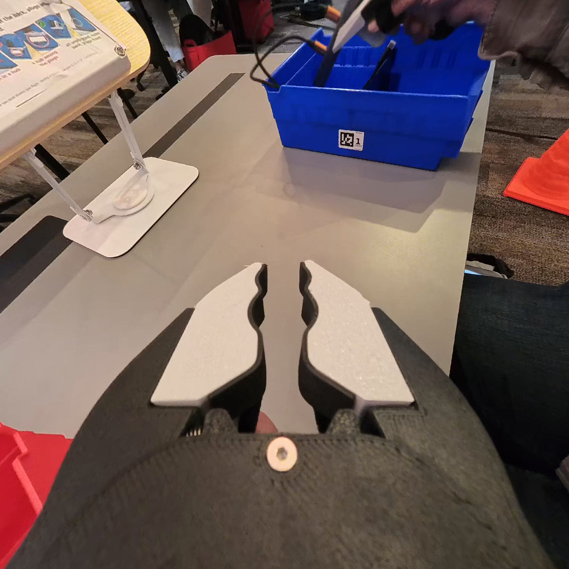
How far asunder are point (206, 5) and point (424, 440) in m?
3.980

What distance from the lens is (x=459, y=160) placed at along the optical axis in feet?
1.220

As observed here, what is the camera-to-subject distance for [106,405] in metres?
0.061

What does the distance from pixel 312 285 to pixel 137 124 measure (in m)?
0.739

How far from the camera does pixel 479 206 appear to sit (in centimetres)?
117.7

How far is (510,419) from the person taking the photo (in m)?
0.264

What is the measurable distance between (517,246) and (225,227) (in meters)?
1.267

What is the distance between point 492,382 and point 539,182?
1326mm

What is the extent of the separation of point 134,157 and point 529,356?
0.659 meters

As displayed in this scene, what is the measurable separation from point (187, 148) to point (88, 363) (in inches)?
17.29

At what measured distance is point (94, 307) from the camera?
13.36 inches

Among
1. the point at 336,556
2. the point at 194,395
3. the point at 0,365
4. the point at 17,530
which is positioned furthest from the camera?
the point at 0,365

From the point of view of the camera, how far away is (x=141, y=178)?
0.466 metres

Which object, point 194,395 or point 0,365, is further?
point 0,365

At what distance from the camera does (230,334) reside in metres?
0.082

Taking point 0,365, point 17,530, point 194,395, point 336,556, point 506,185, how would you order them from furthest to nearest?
1. point 506,185
2. point 0,365
3. point 17,530
4. point 194,395
5. point 336,556

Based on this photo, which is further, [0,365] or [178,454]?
[0,365]

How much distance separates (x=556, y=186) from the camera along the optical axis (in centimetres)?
104.9

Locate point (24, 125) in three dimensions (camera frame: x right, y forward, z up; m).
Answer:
(-0.279, 0.261, 0.171)

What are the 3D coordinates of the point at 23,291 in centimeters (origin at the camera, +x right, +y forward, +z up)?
(-40.4, 37.6, -1.0)

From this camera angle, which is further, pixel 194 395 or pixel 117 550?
pixel 194 395

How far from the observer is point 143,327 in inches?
12.27

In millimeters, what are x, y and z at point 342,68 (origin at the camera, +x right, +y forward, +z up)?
(111, 473, 419)
